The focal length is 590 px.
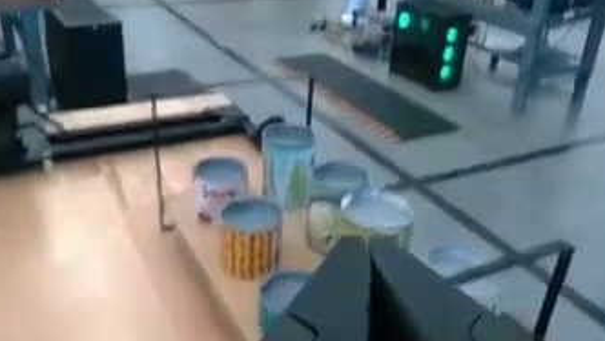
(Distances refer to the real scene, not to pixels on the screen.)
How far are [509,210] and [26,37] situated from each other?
2.01 metres

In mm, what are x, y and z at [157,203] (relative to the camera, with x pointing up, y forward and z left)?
(-44, 792, 193)

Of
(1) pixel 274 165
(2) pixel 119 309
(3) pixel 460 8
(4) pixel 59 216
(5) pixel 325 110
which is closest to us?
(2) pixel 119 309

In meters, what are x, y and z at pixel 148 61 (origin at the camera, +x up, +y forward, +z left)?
(0.749, 4.055, 1.053)

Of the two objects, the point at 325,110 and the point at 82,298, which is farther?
the point at 325,110

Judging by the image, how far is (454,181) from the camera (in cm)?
276.7

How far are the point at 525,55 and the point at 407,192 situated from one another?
5.238ft

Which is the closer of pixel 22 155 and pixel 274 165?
pixel 274 165

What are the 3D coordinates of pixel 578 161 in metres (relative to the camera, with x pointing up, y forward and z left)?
(0.047, 3.038, -1.435)

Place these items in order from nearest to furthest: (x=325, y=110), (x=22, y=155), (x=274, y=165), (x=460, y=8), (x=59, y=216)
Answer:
1. (x=274, y=165)
2. (x=59, y=216)
3. (x=22, y=155)
4. (x=325, y=110)
5. (x=460, y=8)

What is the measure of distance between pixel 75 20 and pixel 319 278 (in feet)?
9.05

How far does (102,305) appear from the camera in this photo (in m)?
0.61

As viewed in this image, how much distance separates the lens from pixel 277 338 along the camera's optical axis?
68 mm

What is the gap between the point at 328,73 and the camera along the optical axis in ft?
13.42

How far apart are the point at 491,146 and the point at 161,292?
2.78 m

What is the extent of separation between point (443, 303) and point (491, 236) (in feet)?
7.91

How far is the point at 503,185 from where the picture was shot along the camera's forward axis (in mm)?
2760

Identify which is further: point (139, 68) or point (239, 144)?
point (139, 68)

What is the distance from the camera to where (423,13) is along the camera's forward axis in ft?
12.88

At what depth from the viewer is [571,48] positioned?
4264 mm

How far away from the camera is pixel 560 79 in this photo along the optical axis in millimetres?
4157

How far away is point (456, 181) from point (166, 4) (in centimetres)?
350.4

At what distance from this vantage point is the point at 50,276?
2.117ft
